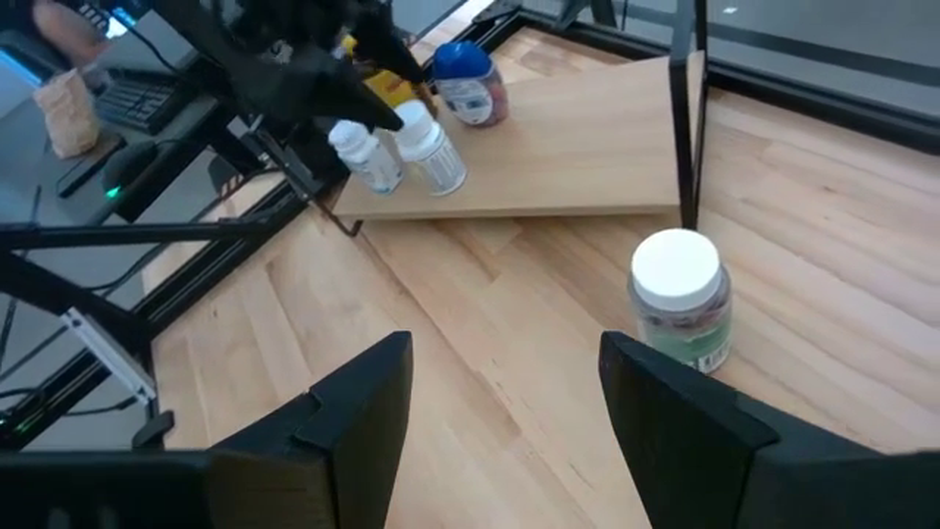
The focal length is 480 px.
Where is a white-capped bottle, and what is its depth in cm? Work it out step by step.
Position in the image: (363, 153)
Edge pixels: (335, 126), (396, 187)
Span in the image = √((396 - 335)² + (187 - 126)²) = 86 px
Actual span ≈ 9.4 cm
Depth = focal length · actual span / span in the image = 480 · 9.4 / 86 = 52.5 cm
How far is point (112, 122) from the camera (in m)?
1.07
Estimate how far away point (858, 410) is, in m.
0.31
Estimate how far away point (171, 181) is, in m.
0.93
